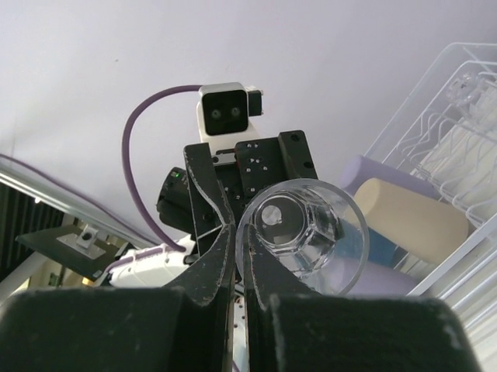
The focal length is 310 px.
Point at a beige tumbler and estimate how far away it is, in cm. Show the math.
Location: (429, 228)
Edges: (394, 242), (422, 195)
Apparent span = √((422 - 394)² + (242 - 195)²) = 55 px
Real span ≈ 7.1 cm
Depth = focal length × real span / apparent span = 310 × 7.1 / 55 = 40.0 cm
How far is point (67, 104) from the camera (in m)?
0.699
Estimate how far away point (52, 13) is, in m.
0.605
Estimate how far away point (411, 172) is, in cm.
57.8
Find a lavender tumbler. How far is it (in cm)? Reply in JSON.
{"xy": [361, 168], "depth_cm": 46.1}
